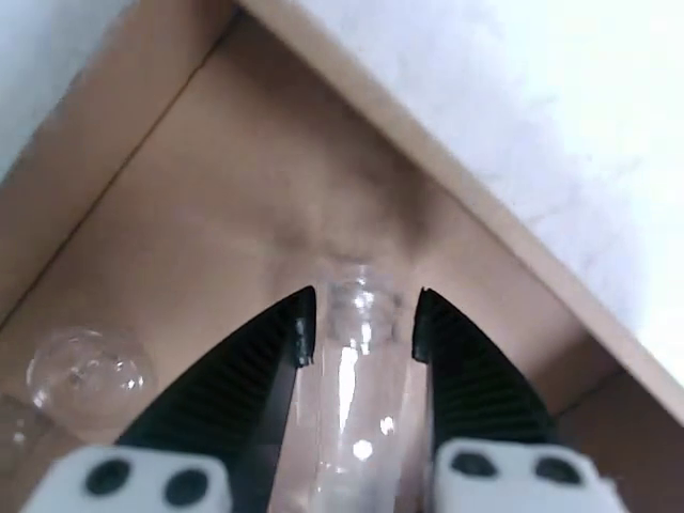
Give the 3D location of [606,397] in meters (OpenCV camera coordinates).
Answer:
(0.087, 0.048, 0.165)

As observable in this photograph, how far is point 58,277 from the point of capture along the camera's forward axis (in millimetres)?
146

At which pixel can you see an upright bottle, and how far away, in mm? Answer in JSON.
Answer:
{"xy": [84, 369], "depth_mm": 156}

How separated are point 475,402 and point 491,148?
0.234ft

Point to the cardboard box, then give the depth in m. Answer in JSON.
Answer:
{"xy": [161, 150], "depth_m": 0.135}

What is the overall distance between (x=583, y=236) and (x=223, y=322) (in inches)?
4.42

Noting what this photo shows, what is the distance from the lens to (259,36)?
0.409 feet

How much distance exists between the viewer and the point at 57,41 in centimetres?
12.0

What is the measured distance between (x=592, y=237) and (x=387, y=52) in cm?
8.0

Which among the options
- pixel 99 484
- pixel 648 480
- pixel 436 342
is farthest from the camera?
pixel 648 480

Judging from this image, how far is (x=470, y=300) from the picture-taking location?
153 mm

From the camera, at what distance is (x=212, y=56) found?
0.416ft

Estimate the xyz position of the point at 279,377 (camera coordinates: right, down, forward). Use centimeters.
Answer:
(-1.6, 2.7, 10.6)

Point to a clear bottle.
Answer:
[347,386]

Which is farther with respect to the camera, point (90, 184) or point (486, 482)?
point (90, 184)

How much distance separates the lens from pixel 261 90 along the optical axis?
0.130 m

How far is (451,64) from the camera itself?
12.6 cm

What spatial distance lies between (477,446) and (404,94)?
8.7cm

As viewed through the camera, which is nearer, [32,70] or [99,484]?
[99,484]

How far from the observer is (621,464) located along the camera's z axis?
171 mm
